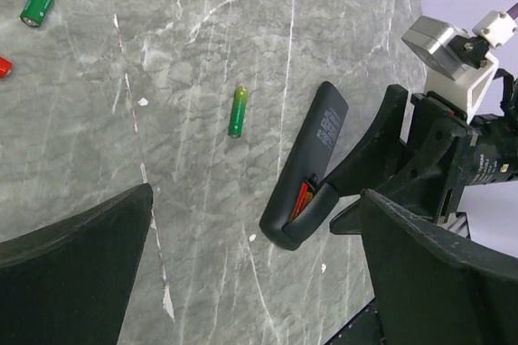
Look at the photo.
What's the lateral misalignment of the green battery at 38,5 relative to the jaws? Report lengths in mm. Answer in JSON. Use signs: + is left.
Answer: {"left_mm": 126}
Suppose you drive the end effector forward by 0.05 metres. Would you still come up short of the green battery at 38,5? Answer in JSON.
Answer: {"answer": true}
